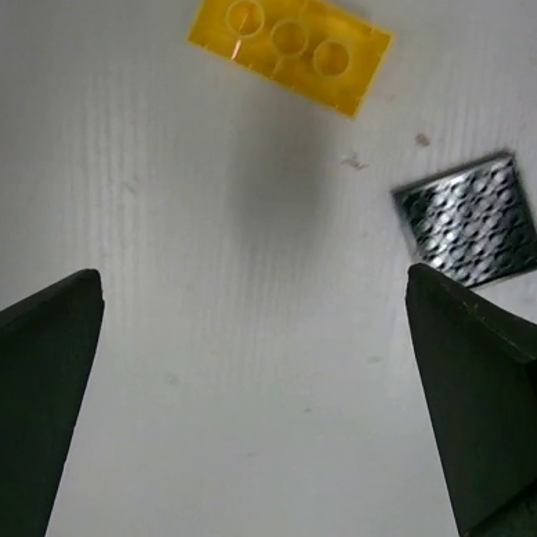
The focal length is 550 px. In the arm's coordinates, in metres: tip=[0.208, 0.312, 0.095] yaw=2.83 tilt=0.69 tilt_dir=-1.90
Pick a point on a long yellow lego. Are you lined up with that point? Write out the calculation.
Long yellow lego: pixel (262, 22)
Going straight down, the gripper lands at: (258, 225)
Offset right in the picture ~ 0.004 m
Offset up in the picture ~ 0.074 m
Picture right, in the arm's axes = (cos(yaw), sin(yaw)) = (cos(2.83), sin(2.83)) = (-0.952, 0.307)
Picture up, in the arm's axes = (-sin(yaw), cos(yaw)) = (-0.307, -0.952)
Move = offset right * picture right + offset up * picture up = 0.004 * (-0.952, 0.307) + 0.074 * (-0.307, -0.952) = (-0.027, -0.069) m
Target = tip + move = (0.208, 0.312) + (-0.027, -0.069) = (0.181, 0.243) m
Length of the move = sqrt((-0.027)**2 + (-0.069)**2) = 0.074 m
Lined up (within 0.02 m)? 0.074 >= 0.02, so no
